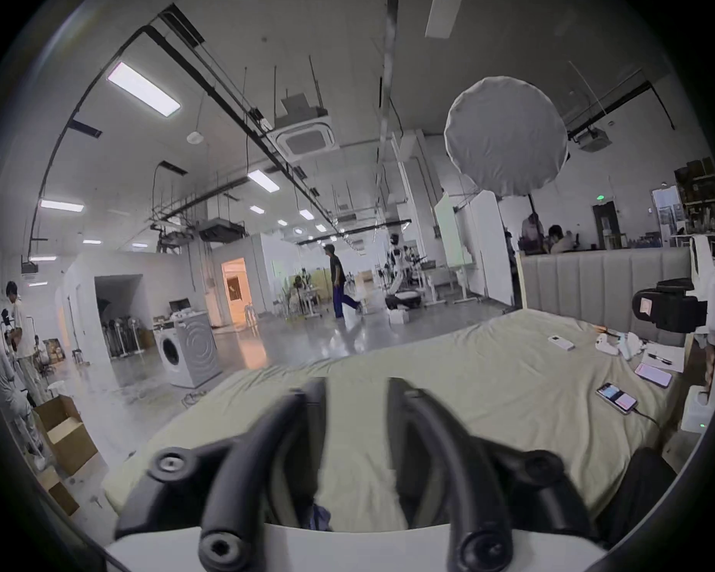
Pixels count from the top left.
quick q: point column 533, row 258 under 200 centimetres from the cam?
Yes.
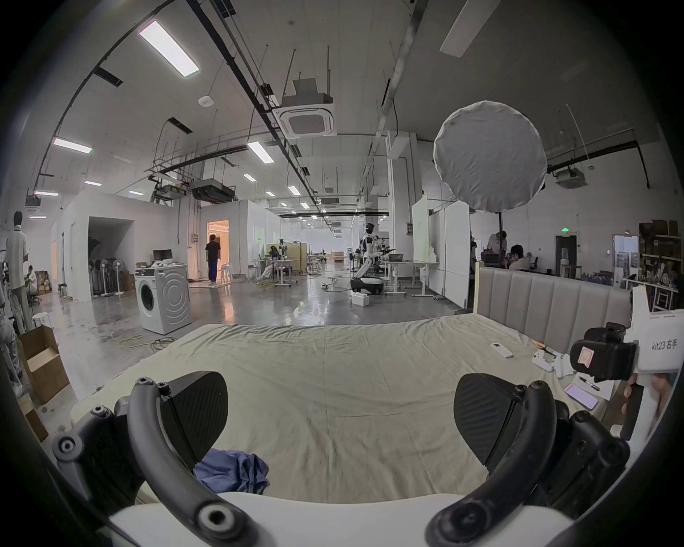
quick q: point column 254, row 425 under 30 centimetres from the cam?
No.
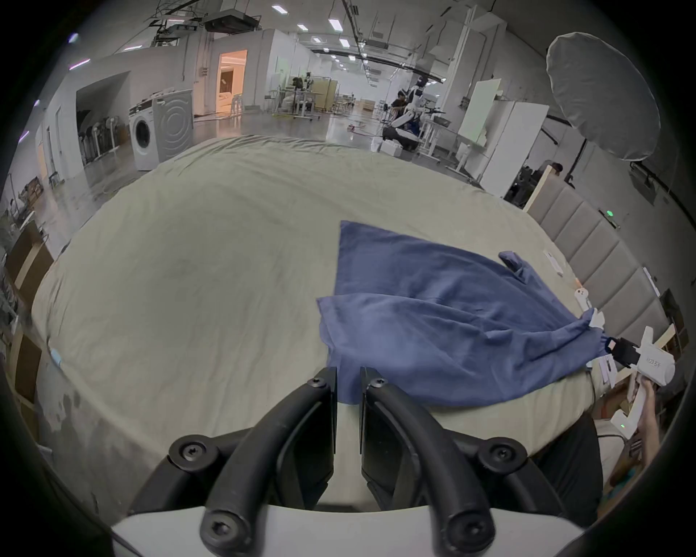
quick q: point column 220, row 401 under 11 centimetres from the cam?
No.
